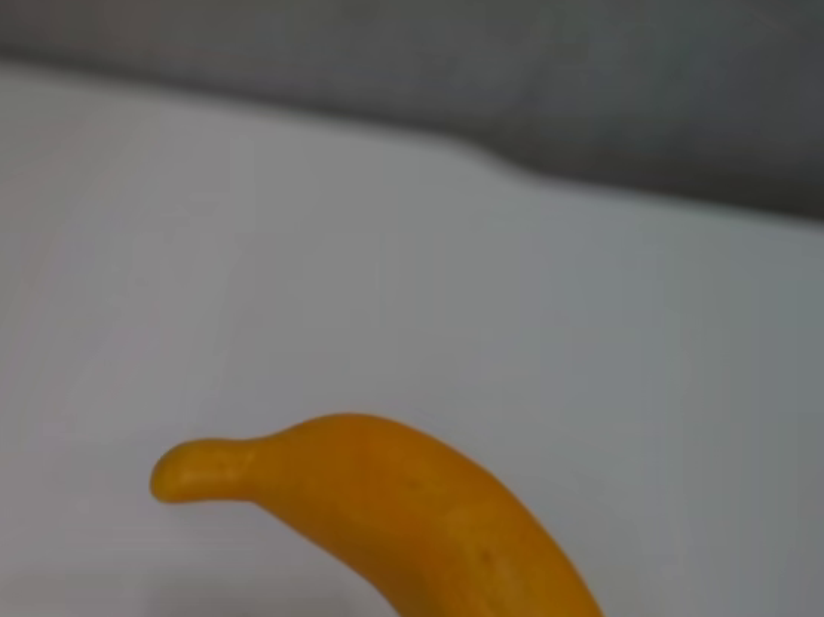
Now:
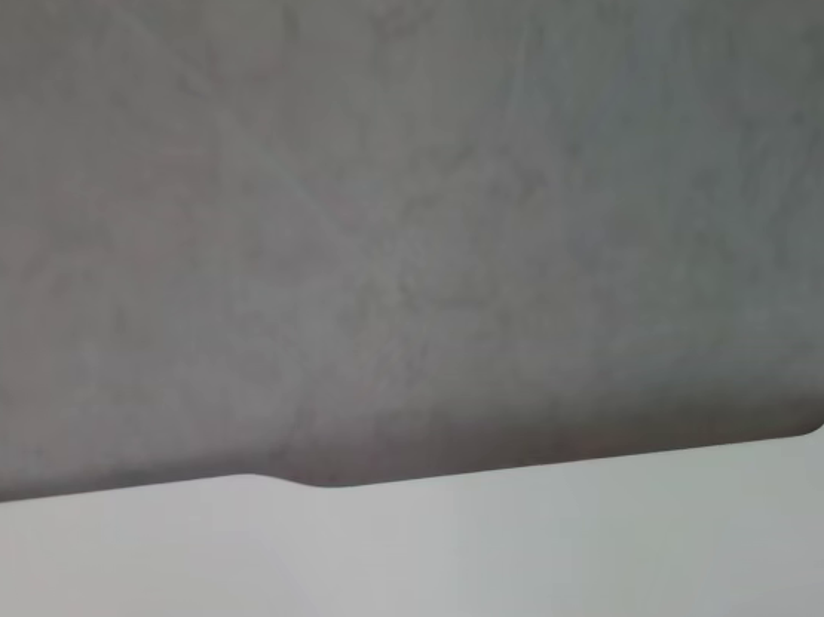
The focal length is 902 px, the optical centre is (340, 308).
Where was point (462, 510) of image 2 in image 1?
[656, 255]
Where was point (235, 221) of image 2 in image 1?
out of view
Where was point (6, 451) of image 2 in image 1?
[201, 73]
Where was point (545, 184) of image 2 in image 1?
out of view
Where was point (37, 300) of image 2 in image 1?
out of view
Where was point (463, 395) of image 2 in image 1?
[694, 136]
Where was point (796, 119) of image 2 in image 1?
out of view
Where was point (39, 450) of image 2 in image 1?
[232, 81]
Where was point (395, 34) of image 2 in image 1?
out of view
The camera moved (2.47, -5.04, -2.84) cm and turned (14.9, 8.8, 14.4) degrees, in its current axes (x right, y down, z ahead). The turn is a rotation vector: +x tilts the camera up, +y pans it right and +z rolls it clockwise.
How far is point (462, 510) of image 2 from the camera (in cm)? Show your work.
Same point in image 1: (656, 255)
Lens distortion: small
With the camera's turn undone = (656, 255) rotated by (-14.9, -8.8, -14.4) degrees = (517, 429)
Parallax in y = 429 - 510 = -81 px
Pixels from centre = 429 - 308 = 121 px
Depth = (focal length * move down - pixels from centre * move ahead) / parallax = (902 * (-5.04) - 121 * (-2.84)) / (-81) = (-4546.08 - (-343.64)) / (-81) = -4202.44 / (-81) = 51.9 cm
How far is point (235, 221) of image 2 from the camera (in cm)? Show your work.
Same point in image 1: out of view, so can't triangulate
Estimated depth: about 49.0 cm
